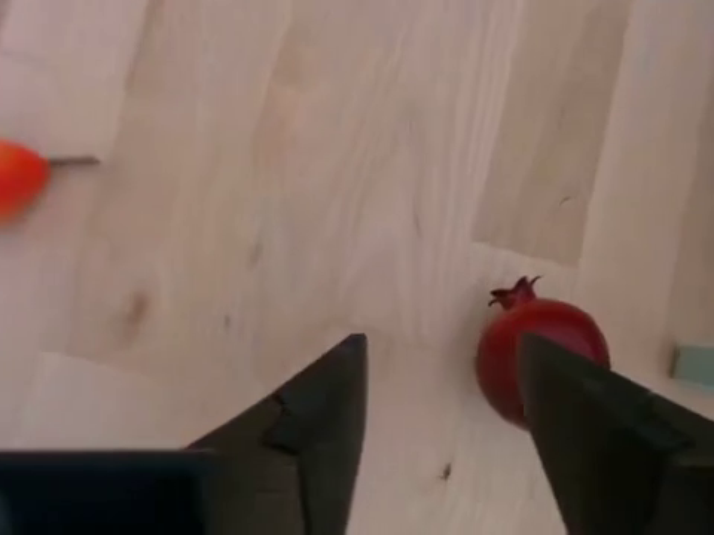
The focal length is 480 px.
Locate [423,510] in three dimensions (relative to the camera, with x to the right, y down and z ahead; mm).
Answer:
(26, 96, 187)

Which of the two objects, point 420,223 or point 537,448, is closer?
point 537,448

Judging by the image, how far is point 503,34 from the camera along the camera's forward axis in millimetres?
206

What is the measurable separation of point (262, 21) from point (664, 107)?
18.2 centimetres

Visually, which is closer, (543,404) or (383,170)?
(543,404)

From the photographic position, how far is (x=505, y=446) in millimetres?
192

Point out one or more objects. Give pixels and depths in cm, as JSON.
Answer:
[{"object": "dark red ball", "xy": [503, 354], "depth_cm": 15.9}]

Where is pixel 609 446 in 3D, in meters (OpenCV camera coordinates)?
(0.036, 0.026, 0.066)

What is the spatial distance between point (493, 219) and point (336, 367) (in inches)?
5.30

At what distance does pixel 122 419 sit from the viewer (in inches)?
7.11

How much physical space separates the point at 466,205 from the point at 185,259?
11.3cm

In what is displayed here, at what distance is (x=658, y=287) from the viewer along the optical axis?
0.204 m

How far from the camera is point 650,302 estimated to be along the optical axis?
0.203 metres

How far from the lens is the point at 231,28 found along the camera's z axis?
0.643 ft

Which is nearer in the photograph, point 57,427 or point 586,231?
point 57,427

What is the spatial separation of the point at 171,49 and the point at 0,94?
0.063m

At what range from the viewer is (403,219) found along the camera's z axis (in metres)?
0.196

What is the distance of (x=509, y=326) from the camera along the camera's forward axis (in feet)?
0.531
